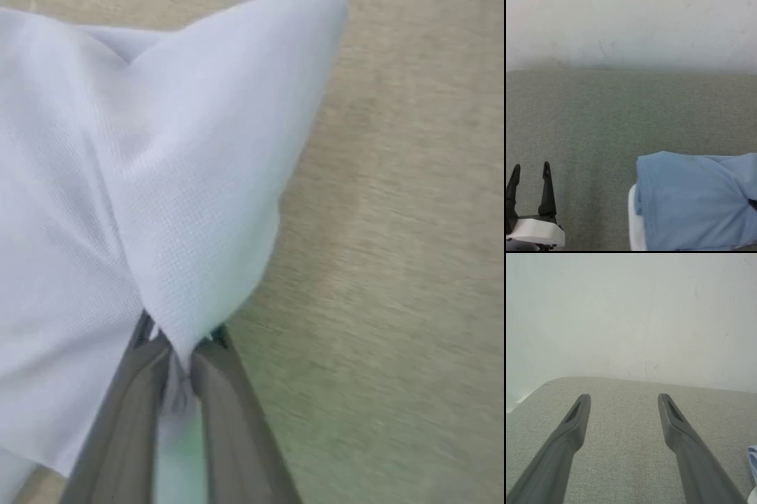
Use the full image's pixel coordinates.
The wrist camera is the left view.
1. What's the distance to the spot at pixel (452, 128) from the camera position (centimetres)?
Estimated at 15 cm.
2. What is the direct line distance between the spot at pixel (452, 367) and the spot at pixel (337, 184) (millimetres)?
Just about 76 mm.
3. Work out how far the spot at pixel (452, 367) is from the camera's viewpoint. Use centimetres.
13 cm from the camera.
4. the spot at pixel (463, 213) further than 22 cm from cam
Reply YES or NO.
NO
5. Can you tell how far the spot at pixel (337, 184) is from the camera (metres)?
Maybe 0.14 m.
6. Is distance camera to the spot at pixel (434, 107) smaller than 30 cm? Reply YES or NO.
YES
